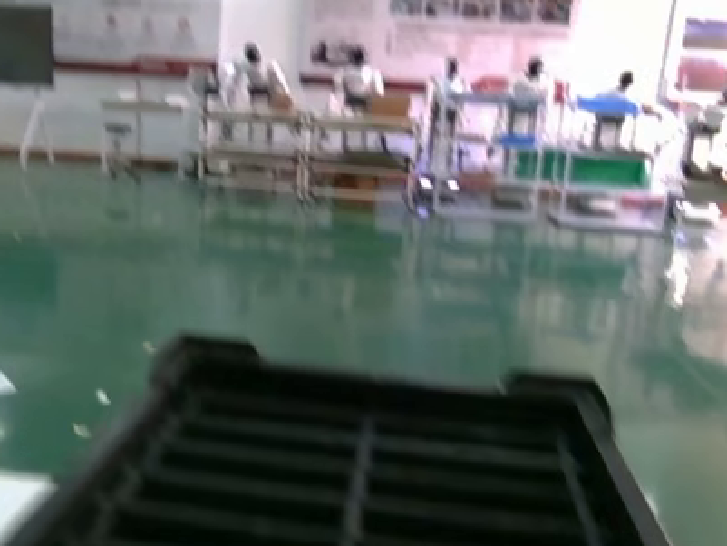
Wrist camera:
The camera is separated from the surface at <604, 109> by 6.1 m.
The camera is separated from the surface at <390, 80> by 6.5 m.
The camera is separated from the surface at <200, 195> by 6.2 m.
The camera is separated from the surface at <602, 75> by 6.3 m.
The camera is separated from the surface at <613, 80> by 6.3 m.
